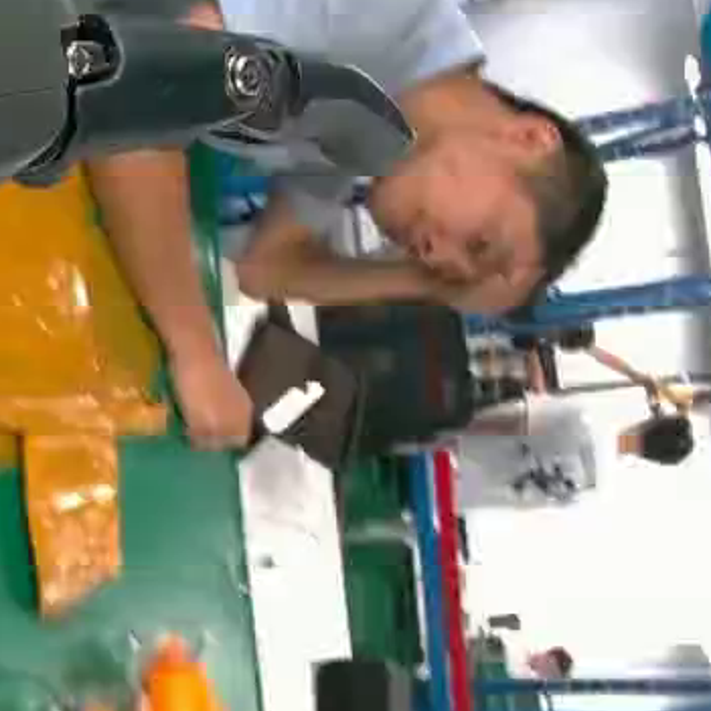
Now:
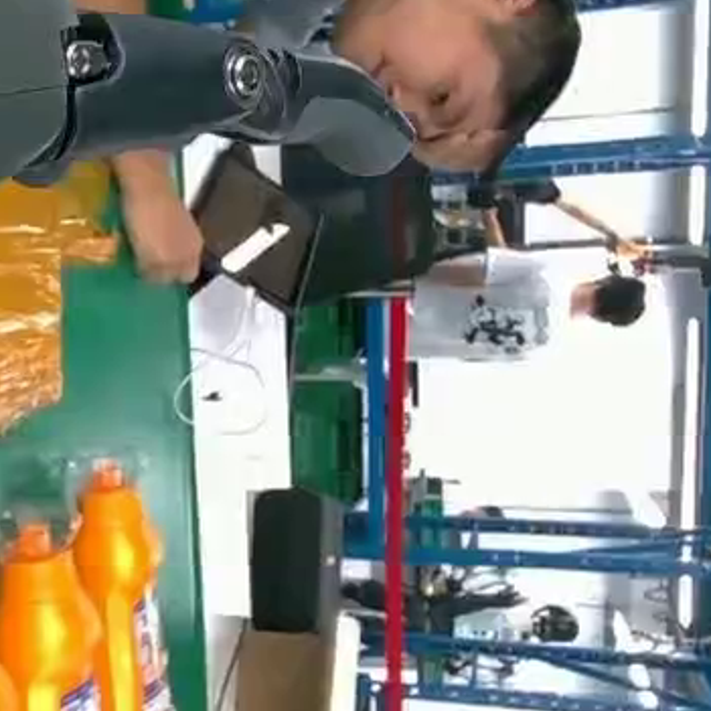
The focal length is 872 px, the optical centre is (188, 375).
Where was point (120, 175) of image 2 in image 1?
[168, 344]
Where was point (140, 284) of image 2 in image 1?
[192, 451]
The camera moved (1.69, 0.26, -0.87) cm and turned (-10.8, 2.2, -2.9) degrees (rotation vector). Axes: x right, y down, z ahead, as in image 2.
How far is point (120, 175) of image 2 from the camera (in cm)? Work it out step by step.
In image 1: (168, 344)
Lens distortion: small
Corrected for the turn = (168, 344) rotated by (10.8, -2.2, 2.9) degrees = (139, 174)
Shift in x = 139 - 120 = 19 px
Pixels from centre = 139 - 188 = -49 px
Depth = (focal length * move right - pixels from centre * move ahead) / shift = (872 * 1.69 - (-49) * (-0.87)) / 19 = (1473.68 - 42.63) / 19 = 1431.05 / 19 = 75.3 cm
